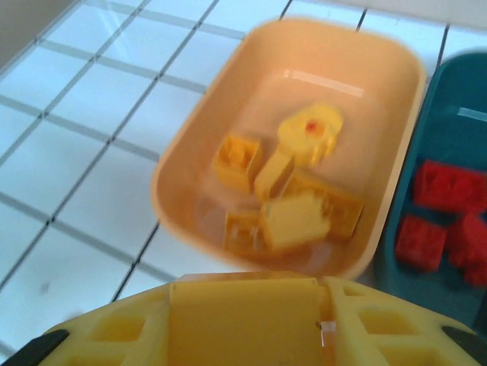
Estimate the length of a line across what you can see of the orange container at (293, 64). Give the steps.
True span ≈ 16.2 cm
Opposite edges: (190, 115), (397, 178)
Apparent span = sqrt((397 - 190)^2 + (178 - 115)^2) = 216 px
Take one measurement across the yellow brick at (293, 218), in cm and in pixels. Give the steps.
True span ≈ 3.4 cm
Opposite edges: (286, 197), (302, 245)
Apparent span = sqrt((302 - 286)^2 + (245 - 197)^2) = 51 px
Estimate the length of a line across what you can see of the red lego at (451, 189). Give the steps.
True span ≈ 3.9 cm
Opposite edges: (447, 211), (456, 166)
Apparent span = sqrt((456 - 447)^2 + (211 - 166)^2) = 46 px
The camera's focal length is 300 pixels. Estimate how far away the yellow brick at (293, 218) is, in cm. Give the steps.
Depth = focal length * true span / apparent span = 300 * 3.4 / 51 = 20.0 cm
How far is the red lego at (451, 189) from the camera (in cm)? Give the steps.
Depth = focal length * true span / apparent span = 300 * 3.9 / 46 = 25.4 cm
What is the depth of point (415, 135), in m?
0.220
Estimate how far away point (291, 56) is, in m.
0.319
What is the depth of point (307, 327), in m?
0.072
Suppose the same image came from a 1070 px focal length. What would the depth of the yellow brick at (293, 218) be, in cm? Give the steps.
Depth = focal length * true span / apparent span = 1070 * 3.4 / 51 = 71.3 cm
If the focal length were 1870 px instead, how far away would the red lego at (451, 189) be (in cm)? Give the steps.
Depth = focal length * true span / apparent span = 1870 * 3.9 / 46 = 158.5 cm
